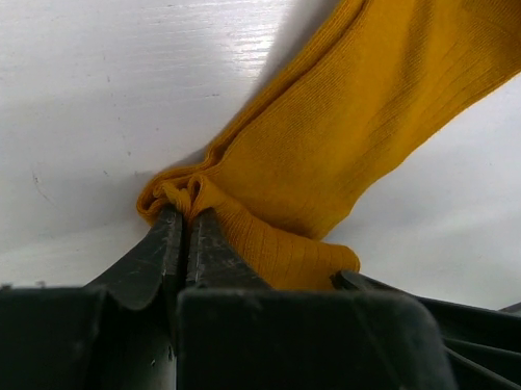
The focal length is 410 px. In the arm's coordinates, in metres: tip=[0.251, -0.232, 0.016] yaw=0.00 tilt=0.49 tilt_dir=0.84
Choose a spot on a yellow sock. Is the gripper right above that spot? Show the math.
Yellow sock: pixel (431, 29)
Going straight down, the gripper lands at: (184, 200)
Error right in the image ≈ 0.091 m
Error up in the image ≈ 0.059 m
Image right, in the arm's axes = (cos(yaw), sin(yaw)) = (cos(0.00), sin(0.00)) = (1.000, 0.000)
Image up, in the arm's axes = (-sin(yaw), cos(yaw)) = (0.000, 1.000)
Move = error right × image right + error up × image up = 0.091 × (1.000, 0.000) + 0.059 × (0.000, 1.000) = (0.091, 0.059) m
New position = tip + move = (0.251, -0.232) + (0.091, 0.059) = (0.342, -0.173) m
Length of the move = √(0.091² + 0.059²) = 0.108 m
Lined up (within 0.02 m)? 0.108 ≥ 0.02, so no
